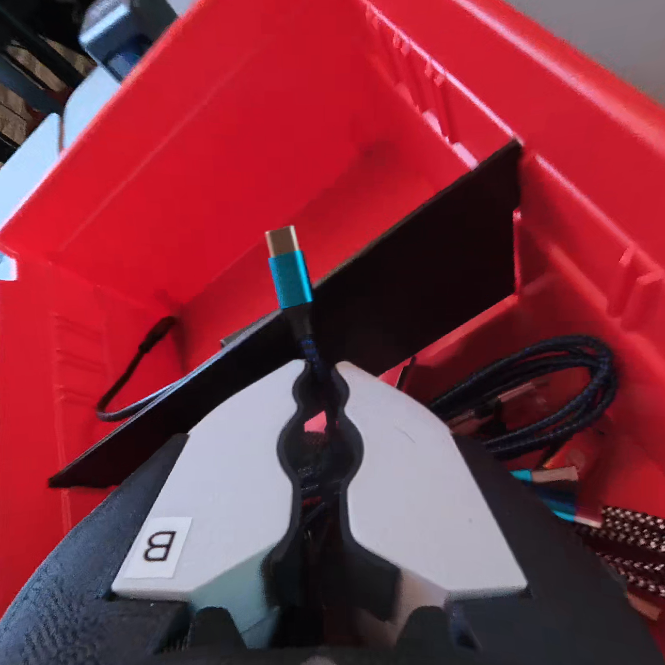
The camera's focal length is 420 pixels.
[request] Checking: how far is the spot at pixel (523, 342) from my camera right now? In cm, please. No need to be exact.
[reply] It's roughly 17 cm from the lens.
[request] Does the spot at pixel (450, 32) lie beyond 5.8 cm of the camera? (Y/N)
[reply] Y
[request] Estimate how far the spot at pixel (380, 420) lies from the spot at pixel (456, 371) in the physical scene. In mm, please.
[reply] About 90 mm.
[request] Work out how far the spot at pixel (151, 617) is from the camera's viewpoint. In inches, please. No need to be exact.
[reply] Close to 2 in.
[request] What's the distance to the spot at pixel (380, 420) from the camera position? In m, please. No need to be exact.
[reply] Its depth is about 0.10 m.
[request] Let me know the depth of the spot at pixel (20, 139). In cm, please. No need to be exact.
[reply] The camera is 233 cm from the spot at pixel (20, 139).
